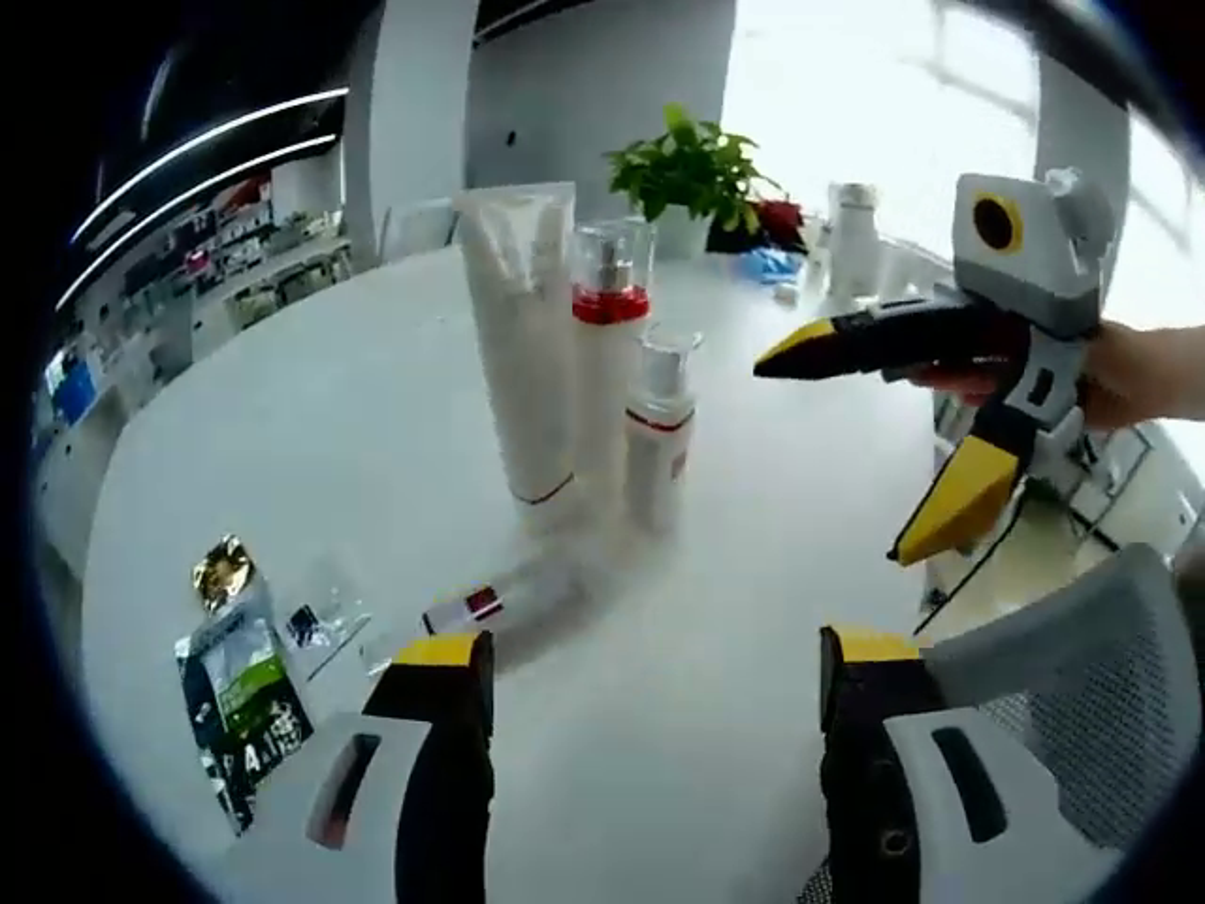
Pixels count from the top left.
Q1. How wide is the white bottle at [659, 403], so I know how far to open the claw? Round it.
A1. 3 cm.

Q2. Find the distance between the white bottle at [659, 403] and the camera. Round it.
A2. 18 cm.

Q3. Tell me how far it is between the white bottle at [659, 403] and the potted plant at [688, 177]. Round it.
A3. 78 cm.

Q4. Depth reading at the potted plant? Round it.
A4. 69 cm.

